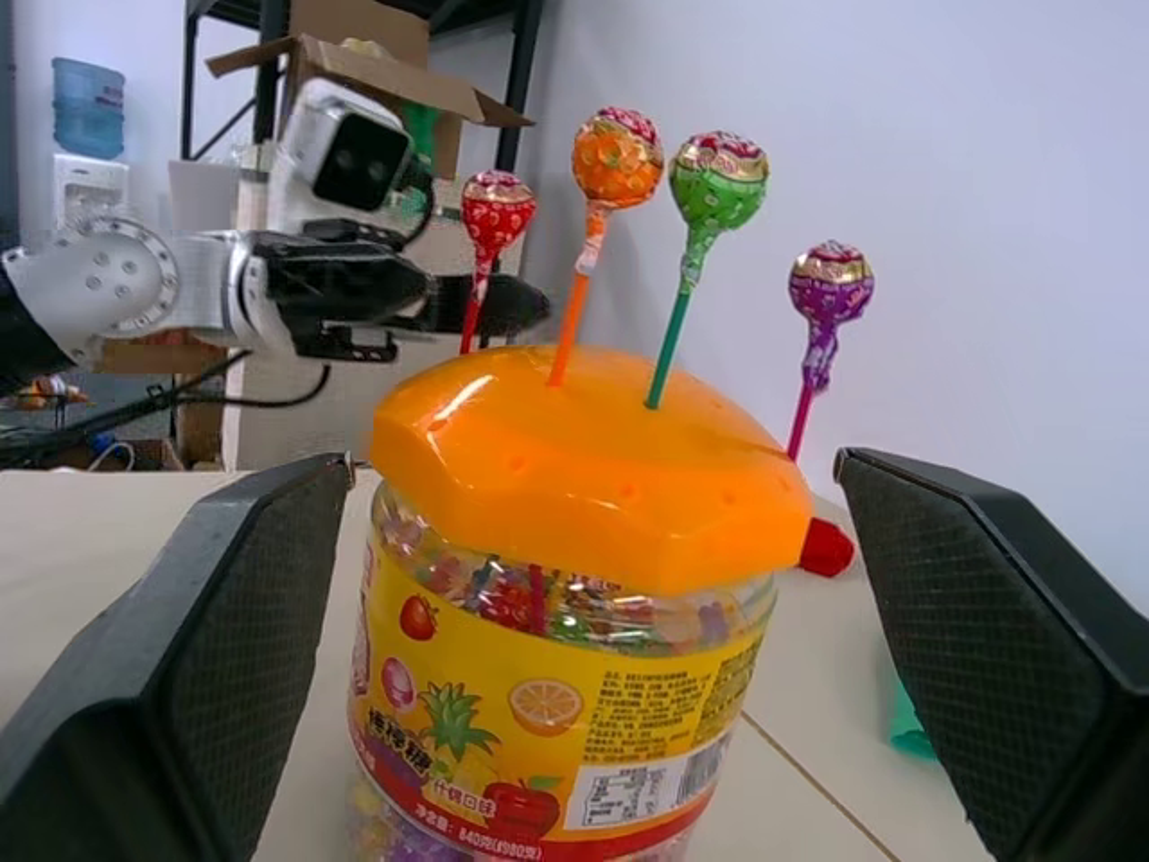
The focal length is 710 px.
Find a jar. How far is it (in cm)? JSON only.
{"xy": [552, 674], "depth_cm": 17.2}
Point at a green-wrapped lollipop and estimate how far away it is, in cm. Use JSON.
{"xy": [720, 169], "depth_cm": 17.8}
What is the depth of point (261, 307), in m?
0.306
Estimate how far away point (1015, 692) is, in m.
0.065
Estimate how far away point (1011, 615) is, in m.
0.065
